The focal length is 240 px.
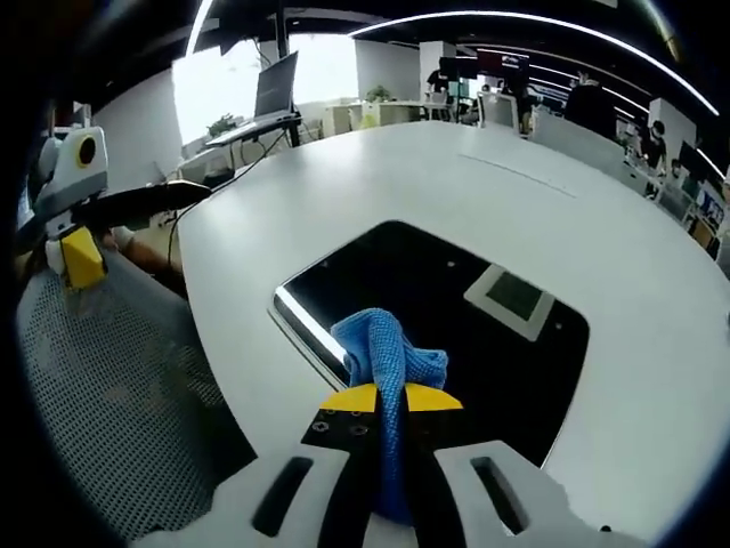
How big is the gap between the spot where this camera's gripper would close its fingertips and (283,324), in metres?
0.095

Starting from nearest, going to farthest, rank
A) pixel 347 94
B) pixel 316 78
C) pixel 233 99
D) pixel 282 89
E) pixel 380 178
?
1. pixel 380 178
2. pixel 282 89
3. pixel 233 99
4. pixel 316 78
5. pixel 347 94

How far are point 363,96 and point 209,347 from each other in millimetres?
5440

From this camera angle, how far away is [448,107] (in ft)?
10.614

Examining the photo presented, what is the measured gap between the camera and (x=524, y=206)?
0.300 m

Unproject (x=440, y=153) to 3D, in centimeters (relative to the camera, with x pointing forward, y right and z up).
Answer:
(50.7, 14.8, 29.7)

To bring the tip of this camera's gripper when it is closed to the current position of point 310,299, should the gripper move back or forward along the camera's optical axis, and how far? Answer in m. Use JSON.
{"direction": "forward", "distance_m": 0.056}

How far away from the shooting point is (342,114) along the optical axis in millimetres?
3734

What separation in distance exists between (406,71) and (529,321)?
20.576 ft

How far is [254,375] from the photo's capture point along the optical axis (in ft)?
0.459

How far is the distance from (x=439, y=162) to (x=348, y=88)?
16.455 feet

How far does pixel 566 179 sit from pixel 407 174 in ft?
1.372

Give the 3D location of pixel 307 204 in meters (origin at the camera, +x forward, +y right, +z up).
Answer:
(0.318, -0.100, 0.103)

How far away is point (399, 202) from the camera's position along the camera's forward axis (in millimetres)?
305

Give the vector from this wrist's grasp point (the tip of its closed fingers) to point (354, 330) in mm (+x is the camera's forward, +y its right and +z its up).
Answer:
(1, -25, 27)

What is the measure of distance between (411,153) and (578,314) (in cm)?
48.6

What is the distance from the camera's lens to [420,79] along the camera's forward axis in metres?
4.295

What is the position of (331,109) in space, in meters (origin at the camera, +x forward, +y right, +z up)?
(3.624, -0.885, 3.146)

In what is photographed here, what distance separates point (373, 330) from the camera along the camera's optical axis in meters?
0.123

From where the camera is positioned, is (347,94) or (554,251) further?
(347,94)

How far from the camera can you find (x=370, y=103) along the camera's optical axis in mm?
3123

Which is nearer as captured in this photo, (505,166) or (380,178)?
(380,178)

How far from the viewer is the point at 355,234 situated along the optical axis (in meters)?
0.252

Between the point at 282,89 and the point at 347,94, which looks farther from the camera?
the point at 347,94

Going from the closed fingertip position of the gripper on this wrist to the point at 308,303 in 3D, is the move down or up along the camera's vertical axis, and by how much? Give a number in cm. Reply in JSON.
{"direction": "up", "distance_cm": 3.6}

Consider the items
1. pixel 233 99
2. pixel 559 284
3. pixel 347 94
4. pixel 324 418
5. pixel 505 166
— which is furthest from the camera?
pixel 347 94

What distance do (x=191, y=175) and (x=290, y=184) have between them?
2173 millimetres
